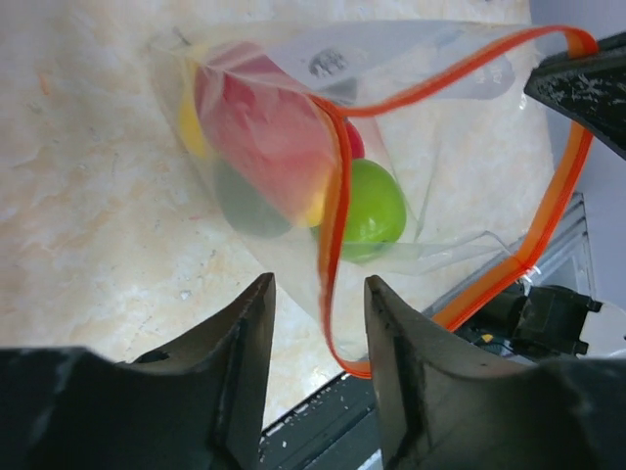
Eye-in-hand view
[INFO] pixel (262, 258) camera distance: 36.3 centimeters
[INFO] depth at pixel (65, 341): 28.7 centimeters
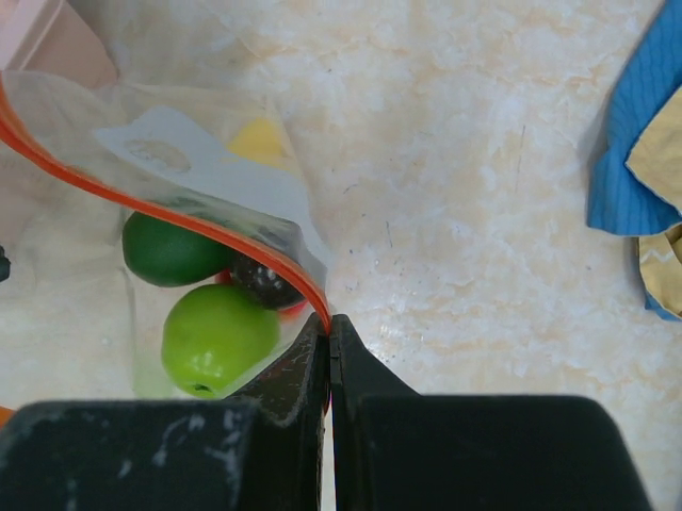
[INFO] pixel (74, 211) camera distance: 36.1 centimeters
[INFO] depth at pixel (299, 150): 37.7 centimeters
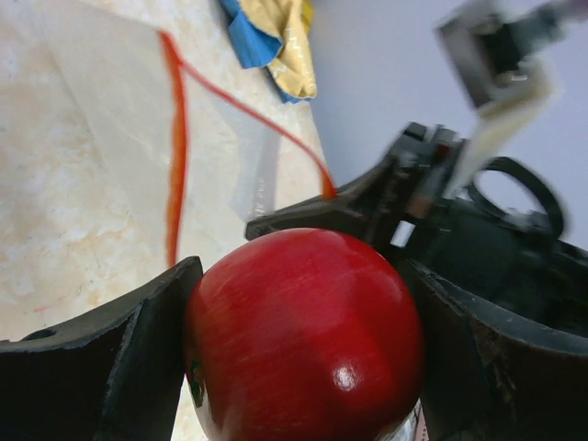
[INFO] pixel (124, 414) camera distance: 8.4 centimeters
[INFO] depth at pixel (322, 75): 72.9 centimeters
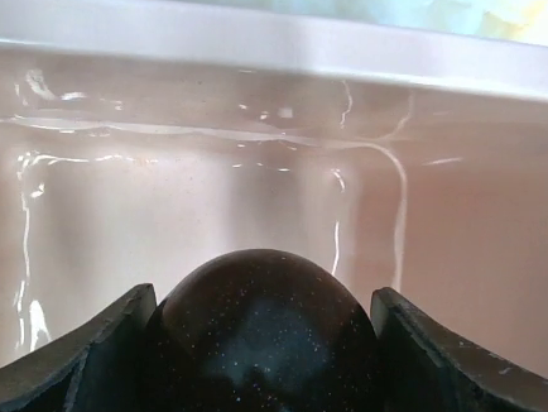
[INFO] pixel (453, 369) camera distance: 8.5 centimeters
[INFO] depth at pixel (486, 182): 15.3 centimeters
